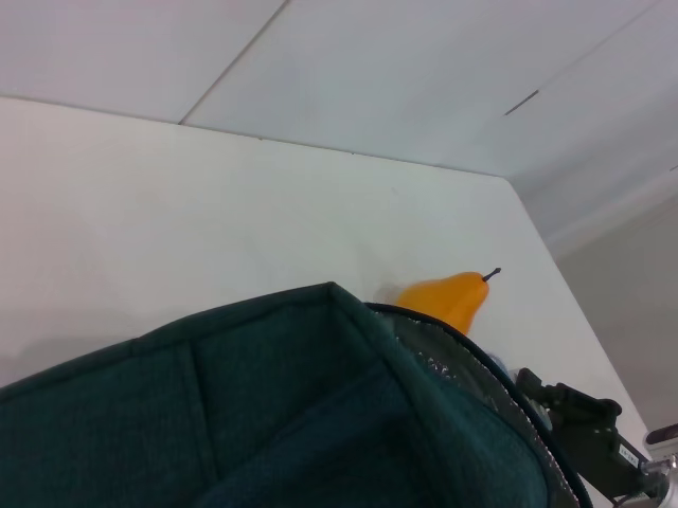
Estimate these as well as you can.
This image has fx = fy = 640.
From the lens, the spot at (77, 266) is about 385 mm away.
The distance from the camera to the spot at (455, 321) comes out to 533 mm.
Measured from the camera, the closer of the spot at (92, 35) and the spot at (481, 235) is the spot at (92, 35).
